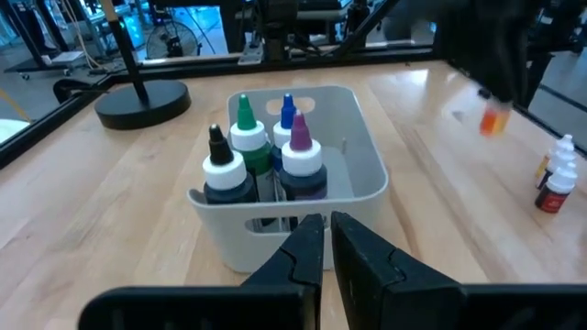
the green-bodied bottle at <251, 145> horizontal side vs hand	Left
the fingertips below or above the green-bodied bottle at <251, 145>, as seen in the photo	Below
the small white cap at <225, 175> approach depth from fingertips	8.6cm
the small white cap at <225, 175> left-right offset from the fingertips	5.7cm to the left
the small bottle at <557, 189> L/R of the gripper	Right
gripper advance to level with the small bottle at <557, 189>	14.8cm
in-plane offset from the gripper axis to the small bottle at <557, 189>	22.6cm to the right, 5.3cm down
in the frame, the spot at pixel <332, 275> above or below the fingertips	Below
